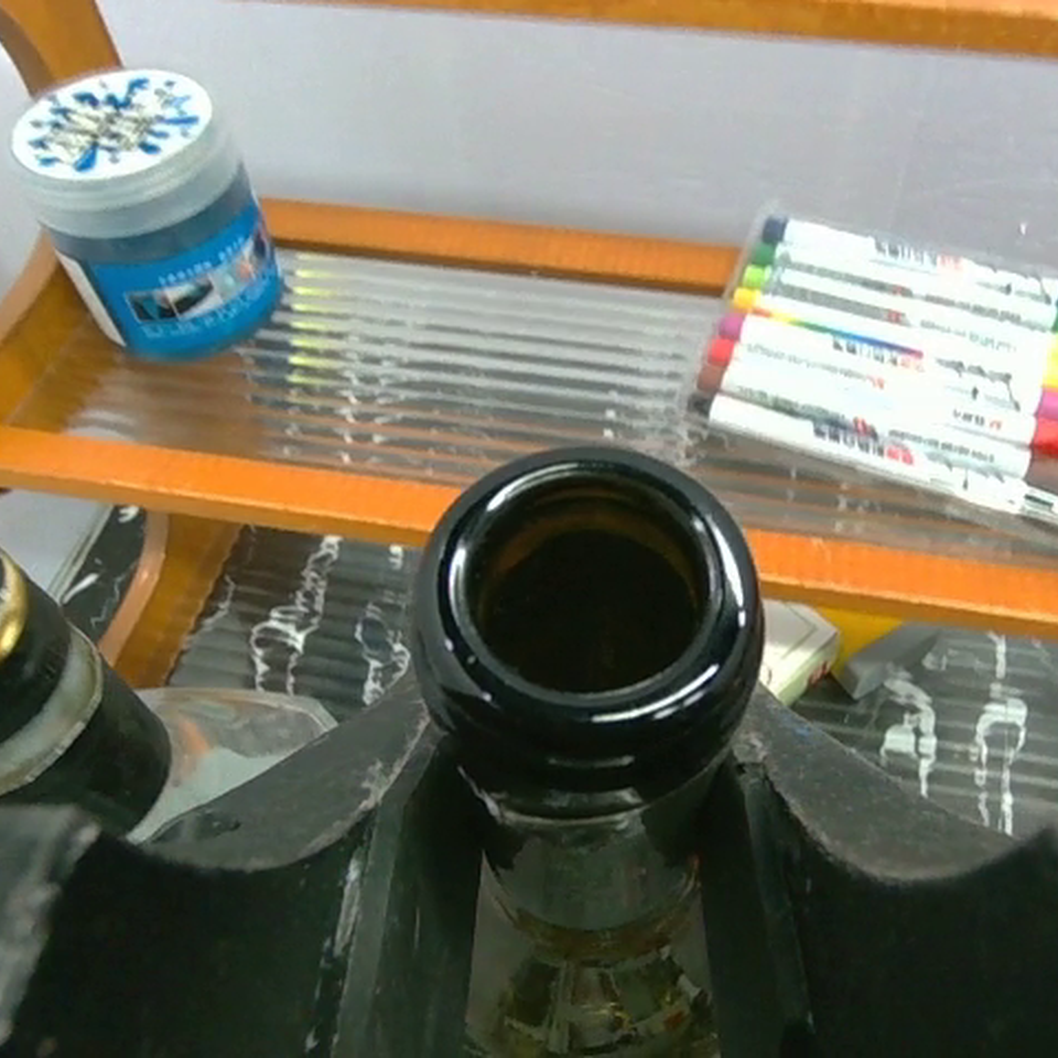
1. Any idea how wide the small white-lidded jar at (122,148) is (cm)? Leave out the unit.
6.1
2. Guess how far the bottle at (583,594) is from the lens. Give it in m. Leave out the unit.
0.098
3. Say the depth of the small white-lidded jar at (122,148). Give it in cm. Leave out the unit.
27.4
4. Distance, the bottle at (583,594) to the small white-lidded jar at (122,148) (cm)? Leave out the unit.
25.3
